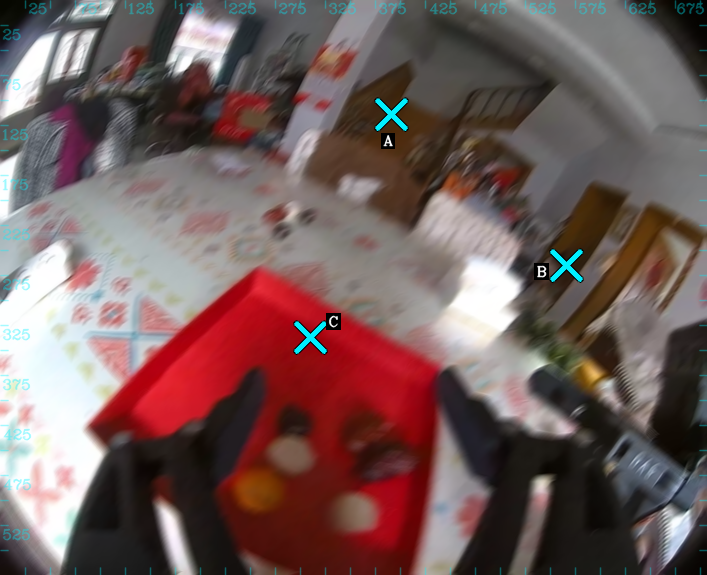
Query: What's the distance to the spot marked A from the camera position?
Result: 3.406 metres
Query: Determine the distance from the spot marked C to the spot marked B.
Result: 3.835 metres
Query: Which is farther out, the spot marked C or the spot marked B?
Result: the spot marked B
